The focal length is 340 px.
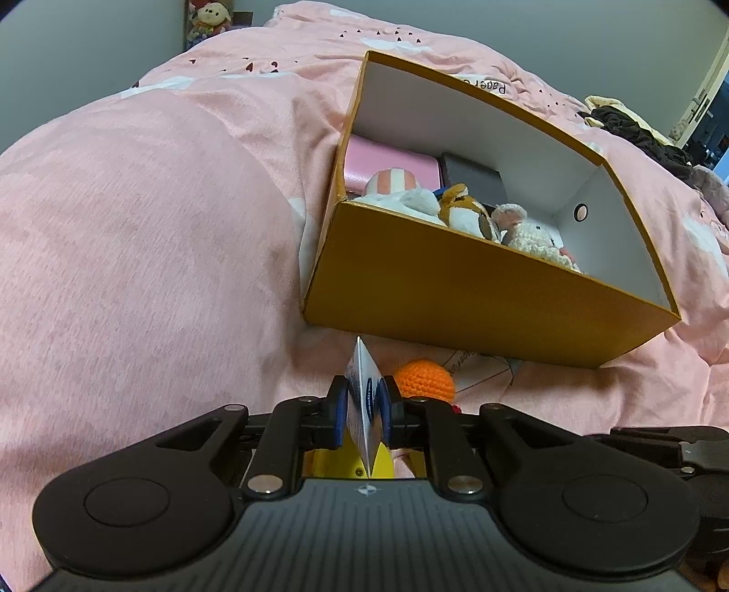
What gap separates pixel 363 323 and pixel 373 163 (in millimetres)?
162

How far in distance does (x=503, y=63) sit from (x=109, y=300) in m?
0.887

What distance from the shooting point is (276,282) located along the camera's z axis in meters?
0.182

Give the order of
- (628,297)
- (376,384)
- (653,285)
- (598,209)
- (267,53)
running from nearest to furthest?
(376,384) → (628,297) → (653,285) → (598,209) → (267,53)

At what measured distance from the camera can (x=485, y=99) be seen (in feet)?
0.885

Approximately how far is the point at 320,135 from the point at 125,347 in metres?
0.270

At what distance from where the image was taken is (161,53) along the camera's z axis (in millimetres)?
1119

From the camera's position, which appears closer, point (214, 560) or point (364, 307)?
point (214, 560)

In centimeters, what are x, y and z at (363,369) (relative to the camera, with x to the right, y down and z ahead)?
(-0.1, 2.6, 13.1)

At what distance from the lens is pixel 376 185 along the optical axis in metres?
0.240

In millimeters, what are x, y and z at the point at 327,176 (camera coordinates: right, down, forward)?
(-33, -111, 282)

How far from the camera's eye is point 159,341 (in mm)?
107

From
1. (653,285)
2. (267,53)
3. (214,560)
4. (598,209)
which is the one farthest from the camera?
(267,53)

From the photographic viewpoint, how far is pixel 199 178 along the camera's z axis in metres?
0.145

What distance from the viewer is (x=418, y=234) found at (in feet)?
0.491

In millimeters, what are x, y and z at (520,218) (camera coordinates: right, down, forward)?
(126, -69, 251)

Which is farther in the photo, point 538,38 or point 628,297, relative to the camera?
point 538,38

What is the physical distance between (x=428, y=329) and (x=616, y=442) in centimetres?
14.1

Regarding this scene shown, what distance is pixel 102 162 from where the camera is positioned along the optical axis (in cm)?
10.6

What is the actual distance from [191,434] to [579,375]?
0.308 metres

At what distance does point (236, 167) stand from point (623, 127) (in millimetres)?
1001

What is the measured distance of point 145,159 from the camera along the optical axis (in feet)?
0.410

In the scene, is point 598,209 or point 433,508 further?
point 598,209
